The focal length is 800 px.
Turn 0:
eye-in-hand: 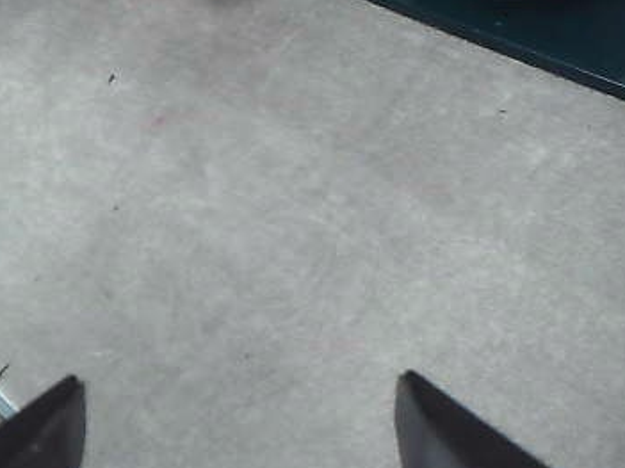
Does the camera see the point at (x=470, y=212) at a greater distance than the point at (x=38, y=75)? no
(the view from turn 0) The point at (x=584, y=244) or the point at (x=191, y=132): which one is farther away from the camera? the point at (x=191, y=132)
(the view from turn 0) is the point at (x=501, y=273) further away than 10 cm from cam yes
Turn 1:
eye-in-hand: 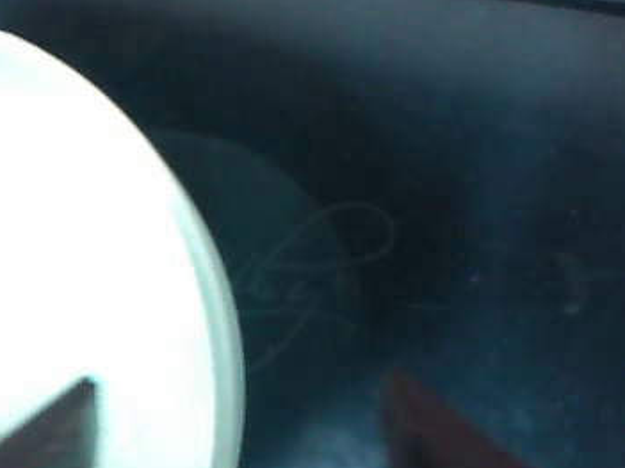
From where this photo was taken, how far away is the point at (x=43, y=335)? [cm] 16 cm
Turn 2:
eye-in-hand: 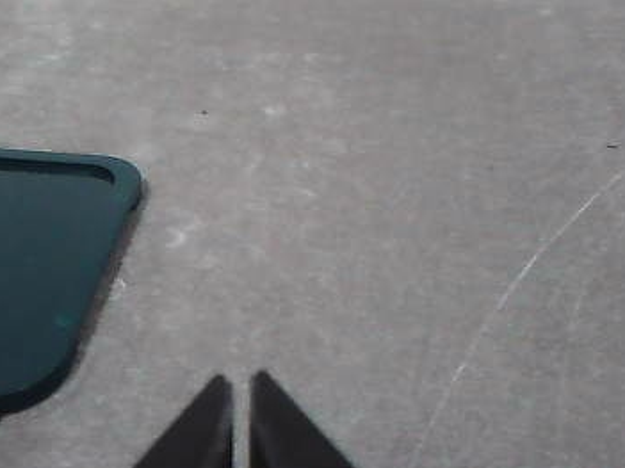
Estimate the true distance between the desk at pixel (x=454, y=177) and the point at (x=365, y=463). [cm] 19 cm
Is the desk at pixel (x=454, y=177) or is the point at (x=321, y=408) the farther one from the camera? the desk at pixel (x=454, y=177)
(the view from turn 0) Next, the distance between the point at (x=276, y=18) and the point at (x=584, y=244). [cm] 18 cm
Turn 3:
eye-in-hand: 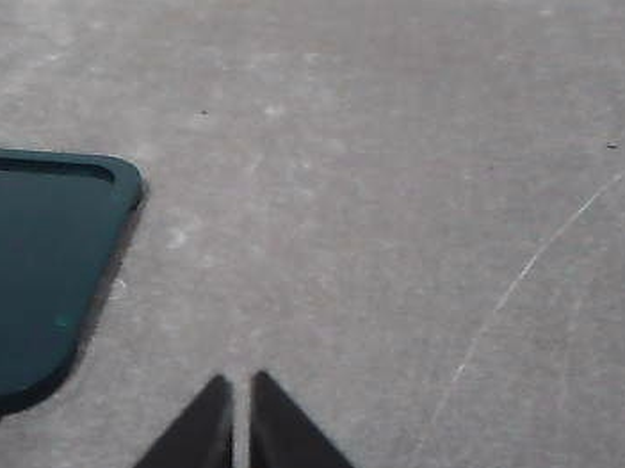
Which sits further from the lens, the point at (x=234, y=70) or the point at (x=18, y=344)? the point at (x=234, y=70)
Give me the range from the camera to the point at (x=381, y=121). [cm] 46 cm
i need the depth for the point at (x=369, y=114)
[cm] 46 cm
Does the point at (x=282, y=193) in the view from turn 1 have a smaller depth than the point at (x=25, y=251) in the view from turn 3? yes
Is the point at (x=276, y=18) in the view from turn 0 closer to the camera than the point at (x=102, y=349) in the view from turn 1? no
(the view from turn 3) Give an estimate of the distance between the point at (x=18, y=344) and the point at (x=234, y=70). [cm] 27 cm
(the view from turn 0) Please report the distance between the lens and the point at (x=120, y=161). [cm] 39 cm
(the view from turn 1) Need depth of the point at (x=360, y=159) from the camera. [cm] 16 cm
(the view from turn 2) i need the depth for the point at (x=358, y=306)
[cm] 32 cm
